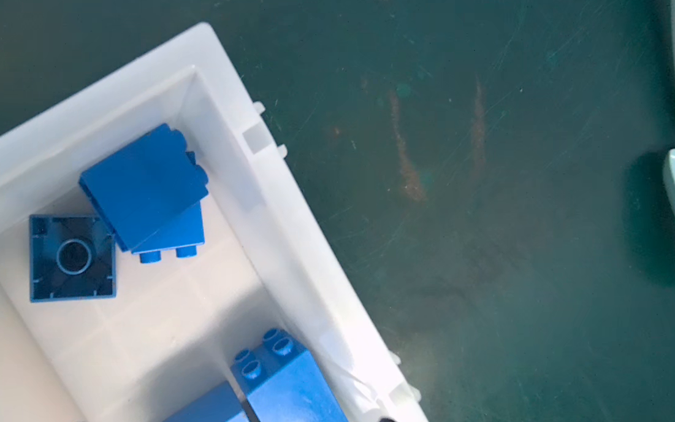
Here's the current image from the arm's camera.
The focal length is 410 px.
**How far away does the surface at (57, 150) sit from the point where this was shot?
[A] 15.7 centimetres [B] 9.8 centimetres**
B

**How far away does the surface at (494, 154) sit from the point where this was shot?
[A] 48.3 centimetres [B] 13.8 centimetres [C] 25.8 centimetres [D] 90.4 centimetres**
C

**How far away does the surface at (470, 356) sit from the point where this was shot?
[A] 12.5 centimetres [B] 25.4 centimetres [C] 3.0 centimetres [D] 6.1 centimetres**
B

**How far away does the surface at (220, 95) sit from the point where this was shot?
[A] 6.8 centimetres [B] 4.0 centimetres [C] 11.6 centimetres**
C

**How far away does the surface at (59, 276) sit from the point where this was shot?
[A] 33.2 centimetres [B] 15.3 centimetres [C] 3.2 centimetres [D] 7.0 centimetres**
B

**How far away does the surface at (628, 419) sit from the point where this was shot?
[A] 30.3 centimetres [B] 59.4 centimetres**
A

